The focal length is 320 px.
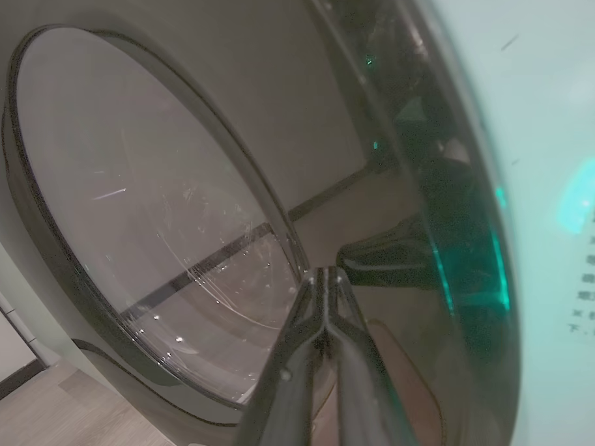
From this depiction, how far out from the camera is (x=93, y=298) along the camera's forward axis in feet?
1.195

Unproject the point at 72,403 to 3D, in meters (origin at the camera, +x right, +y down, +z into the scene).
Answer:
(-0.578, 0.463, 0.810)

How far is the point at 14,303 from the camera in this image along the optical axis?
84.9 cm

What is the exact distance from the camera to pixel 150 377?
34.3 centimetres

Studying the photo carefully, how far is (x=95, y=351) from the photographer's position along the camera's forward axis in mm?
370

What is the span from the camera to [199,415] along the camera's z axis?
0.308 metres

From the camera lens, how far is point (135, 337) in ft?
1.179

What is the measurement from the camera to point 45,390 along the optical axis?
0.881 metres

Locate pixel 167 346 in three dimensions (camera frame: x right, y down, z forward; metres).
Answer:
(-0.141, 0.135, 0.348)

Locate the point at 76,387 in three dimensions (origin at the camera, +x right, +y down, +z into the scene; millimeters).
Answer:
(-601, 448, 862)

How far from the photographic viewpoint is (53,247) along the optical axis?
1.132 feet

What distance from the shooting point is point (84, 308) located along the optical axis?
36.2cm
